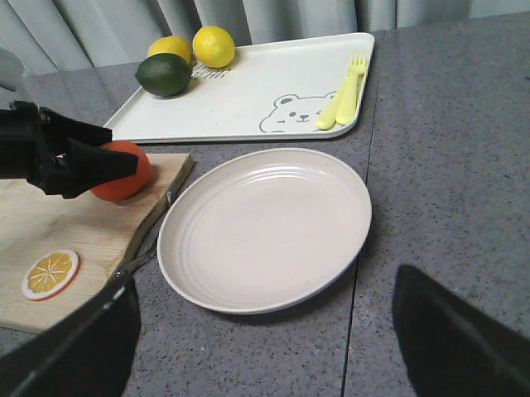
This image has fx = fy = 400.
Q1. In the direction the gripper is pointing, how far off is the glossy red-orange orange? Measure in cm. Answer in a sentence.
A1. Depth-wise, along the approach, the glossy red-orange orange lies in front of the fingers by 31.8cm.

Q2. left shift needed to align gripper with the glossy red-orange orange?
A2. yes

Q3. How far away is the wide off-white plate at (271,225) from the hand's fingertips? Measure in cm. Answer in a sentence.
A3. The gap between the jaw tips and the wide off-white plate at (271,225) is about 27.2cm.

